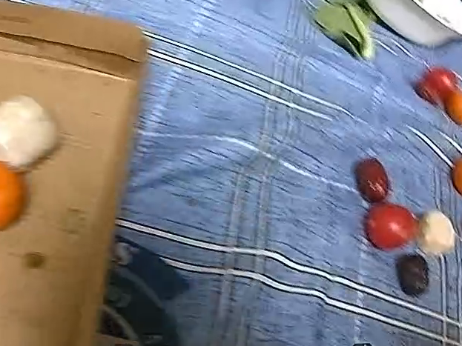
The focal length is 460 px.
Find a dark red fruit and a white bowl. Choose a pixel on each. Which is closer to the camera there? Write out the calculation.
Dark red fruit: at (391, 225), depth: about 26.9 cm
White bowl: at (437, 21), depth: about 37.5 cm
Depths: 26.9 < 37.5
Closer to the camera: dark red fruit
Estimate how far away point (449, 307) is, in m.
0.286
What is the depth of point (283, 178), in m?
0.280
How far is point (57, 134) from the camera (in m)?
0.236
